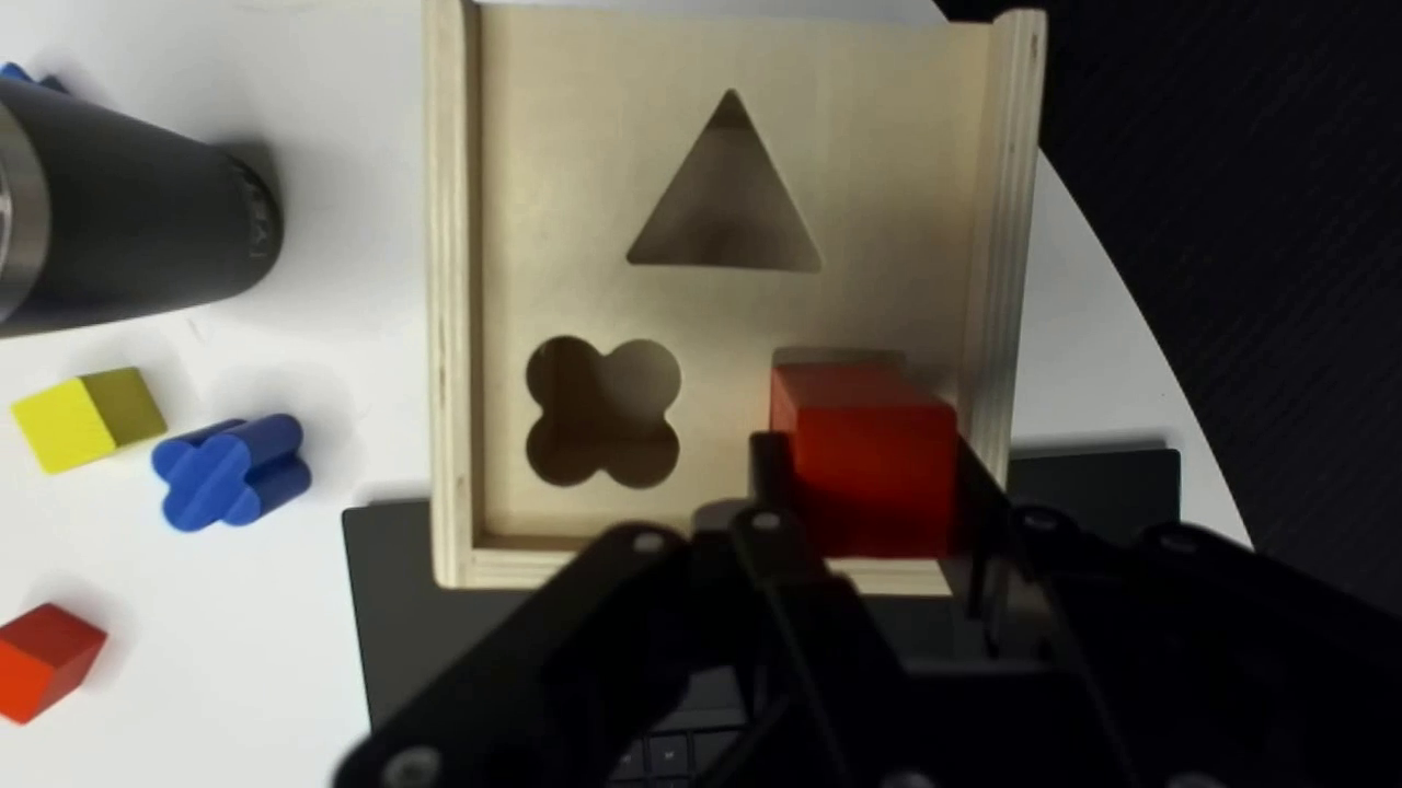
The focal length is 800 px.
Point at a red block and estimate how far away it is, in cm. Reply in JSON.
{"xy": [873, 430], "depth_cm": 14.5}
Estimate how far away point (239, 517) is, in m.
0.296
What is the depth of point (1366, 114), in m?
1.132
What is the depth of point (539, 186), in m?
0.191
